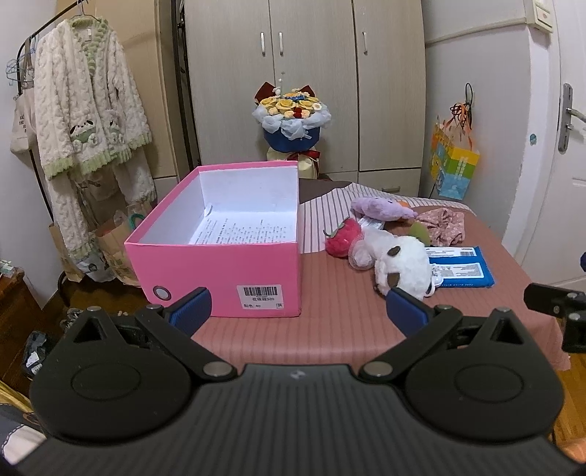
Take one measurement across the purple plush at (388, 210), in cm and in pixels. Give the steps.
Real span ≈ 12.6 cm
Endpoints: (351, 202), (416, 217)
Span in the image = √((416 - 351)² + (217 - 202)²) = 67 px
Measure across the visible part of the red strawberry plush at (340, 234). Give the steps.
Real span ≈ 6.6 cm
Endpoints: (329, 253), (350, 218)
Span in the image = √((350 - 329)² + (253 - 218)²) = 41 px
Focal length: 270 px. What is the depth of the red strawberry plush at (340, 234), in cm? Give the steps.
Depth = focal length × real span / span in the image = 270 × 6.6 / 41 = 43.5 cm
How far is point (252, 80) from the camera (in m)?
1.011
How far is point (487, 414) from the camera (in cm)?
3.6
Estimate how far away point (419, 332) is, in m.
0.075
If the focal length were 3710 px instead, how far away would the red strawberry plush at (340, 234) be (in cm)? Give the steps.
Depth = focal length × real span / span in the image = 3710 × 6.6 / 41 = 597.2 cm
